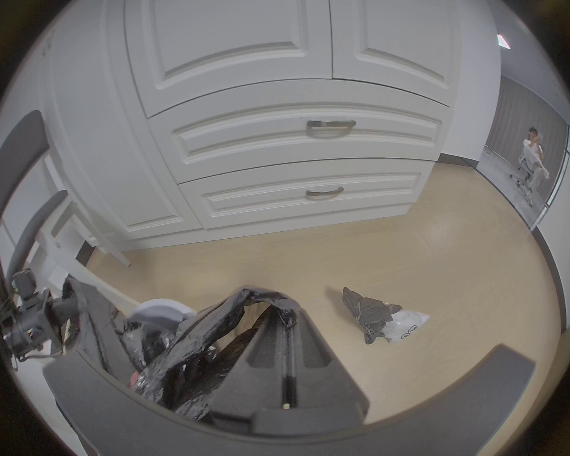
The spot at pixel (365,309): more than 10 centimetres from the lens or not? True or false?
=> true
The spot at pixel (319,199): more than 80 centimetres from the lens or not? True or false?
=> false
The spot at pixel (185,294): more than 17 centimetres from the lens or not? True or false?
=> true
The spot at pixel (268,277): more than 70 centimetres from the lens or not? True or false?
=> false
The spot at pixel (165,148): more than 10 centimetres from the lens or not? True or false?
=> true
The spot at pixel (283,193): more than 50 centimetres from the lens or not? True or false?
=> false
